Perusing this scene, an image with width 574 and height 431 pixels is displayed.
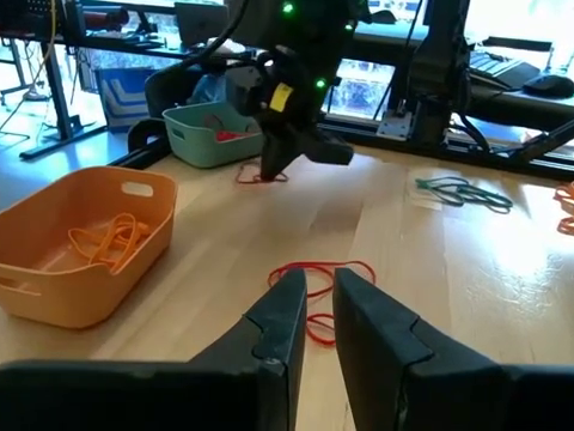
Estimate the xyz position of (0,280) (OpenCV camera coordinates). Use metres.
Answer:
(-0.187, 0.043, 0.248)

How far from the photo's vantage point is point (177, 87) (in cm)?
231.8

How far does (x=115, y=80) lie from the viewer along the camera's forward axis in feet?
8.716

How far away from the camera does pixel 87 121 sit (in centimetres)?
287.3

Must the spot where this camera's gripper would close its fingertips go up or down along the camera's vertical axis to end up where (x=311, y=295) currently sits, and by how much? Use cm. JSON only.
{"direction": "down", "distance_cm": 4.5}

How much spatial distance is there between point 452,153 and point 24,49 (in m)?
3.669

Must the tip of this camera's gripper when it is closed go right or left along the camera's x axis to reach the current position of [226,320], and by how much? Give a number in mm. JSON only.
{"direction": "left", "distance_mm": 54}

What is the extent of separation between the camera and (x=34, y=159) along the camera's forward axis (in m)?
2.354

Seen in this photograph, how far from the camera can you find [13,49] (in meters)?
3.084

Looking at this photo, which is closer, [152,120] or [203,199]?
[203,199]

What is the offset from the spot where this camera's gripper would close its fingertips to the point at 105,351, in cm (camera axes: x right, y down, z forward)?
(-12.9, 7.0, 14.4)

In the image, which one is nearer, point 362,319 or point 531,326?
point 362,319

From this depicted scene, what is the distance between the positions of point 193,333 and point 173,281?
61mm

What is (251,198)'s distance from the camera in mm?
460

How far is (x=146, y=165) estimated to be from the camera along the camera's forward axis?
1.678 ft

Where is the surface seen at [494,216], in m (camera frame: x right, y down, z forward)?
(0.250, 0.001, 0.468)

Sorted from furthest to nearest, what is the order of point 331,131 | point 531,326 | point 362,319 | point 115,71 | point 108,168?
point 115,71 → point 331,131 → point 108,168 → point 531,326 → point 362,319

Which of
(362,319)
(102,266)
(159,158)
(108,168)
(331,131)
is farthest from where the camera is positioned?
(331,131)

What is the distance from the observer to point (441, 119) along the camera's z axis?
0.612 metres

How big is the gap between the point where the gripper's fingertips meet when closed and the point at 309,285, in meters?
0.224

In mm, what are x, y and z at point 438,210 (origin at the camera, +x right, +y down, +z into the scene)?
(182, -6, 469)

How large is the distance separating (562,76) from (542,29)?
187.4cm

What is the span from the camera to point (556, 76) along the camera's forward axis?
2.739ft

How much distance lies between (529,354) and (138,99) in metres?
2.882

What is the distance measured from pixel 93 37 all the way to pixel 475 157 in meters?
1.990

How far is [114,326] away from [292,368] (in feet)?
0.803

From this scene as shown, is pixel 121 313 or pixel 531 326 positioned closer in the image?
pixel 121 313
